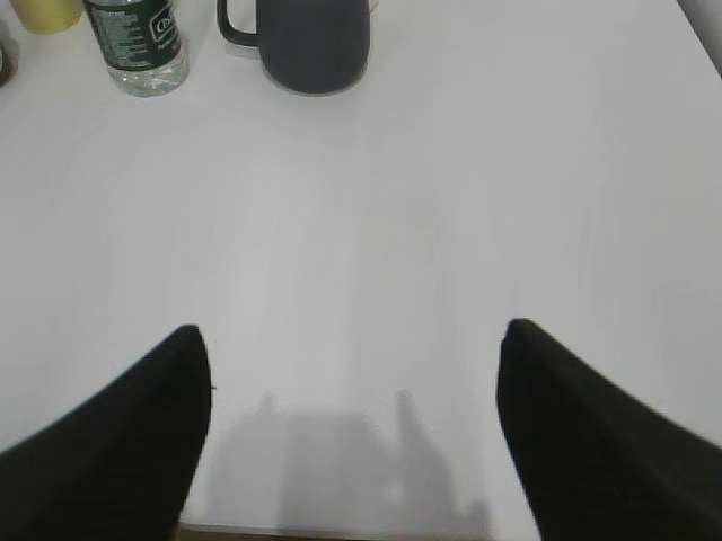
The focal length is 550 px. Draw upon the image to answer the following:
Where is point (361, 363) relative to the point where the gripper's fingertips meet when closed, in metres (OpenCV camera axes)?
(0.000, 0.038, 0.187)

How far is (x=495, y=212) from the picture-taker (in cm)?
37.1

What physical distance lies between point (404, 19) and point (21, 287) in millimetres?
369

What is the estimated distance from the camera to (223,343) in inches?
12.33

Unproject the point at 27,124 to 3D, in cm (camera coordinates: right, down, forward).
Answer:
(-24.6, -9.2, 40.9)

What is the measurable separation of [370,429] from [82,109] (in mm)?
321

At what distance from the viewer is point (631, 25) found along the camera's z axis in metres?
0.49

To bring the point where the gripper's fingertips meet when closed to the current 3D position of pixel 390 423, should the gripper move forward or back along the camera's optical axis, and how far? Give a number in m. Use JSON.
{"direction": "forward", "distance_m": 0.168}

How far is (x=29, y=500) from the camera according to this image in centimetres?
6.2

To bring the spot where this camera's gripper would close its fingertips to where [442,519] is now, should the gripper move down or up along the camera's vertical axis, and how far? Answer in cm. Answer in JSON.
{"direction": "down", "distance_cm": 10.2}

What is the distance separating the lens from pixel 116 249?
0.35m

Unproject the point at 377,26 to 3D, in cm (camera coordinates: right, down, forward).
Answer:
(1.2, -19.7, 48.9)

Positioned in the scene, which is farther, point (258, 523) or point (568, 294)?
point (568, 294)

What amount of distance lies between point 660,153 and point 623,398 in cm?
37.3

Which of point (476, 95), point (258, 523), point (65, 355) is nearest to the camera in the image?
point (258, 523)

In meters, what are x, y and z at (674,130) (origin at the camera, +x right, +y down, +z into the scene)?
(0.233, -0.090, 0.418)

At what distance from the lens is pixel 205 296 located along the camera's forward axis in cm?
33.0

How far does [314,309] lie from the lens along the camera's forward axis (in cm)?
32.6

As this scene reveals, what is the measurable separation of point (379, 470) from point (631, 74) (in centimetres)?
37.4

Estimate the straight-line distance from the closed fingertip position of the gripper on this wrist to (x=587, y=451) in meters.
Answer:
0.05

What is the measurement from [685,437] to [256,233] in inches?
12.01

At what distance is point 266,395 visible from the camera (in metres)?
0.30

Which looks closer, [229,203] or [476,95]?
[229,203]

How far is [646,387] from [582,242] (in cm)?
9.7

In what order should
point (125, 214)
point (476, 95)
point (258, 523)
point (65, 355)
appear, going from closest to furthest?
point (258, 523) → point (65, 355) → point (125, 214) → point (476, 95)

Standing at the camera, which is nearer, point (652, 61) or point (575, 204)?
point (575, 204)

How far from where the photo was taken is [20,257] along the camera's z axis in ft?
1.13
